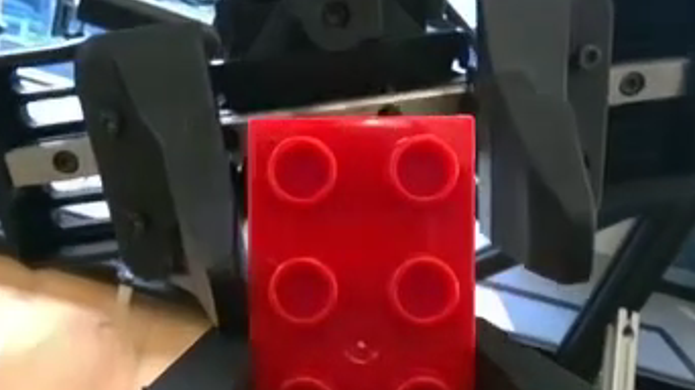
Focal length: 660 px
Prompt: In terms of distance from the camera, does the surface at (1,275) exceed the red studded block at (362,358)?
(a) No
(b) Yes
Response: (b)

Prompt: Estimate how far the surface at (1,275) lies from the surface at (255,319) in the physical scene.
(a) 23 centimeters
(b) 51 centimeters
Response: (b)

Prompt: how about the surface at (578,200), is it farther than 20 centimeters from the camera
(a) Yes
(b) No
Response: (b)

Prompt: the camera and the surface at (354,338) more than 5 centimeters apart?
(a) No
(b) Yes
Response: (b)

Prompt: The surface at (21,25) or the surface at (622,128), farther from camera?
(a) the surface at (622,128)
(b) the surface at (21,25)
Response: (b)

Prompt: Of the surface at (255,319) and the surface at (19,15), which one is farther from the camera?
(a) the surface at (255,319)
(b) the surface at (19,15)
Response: (b)

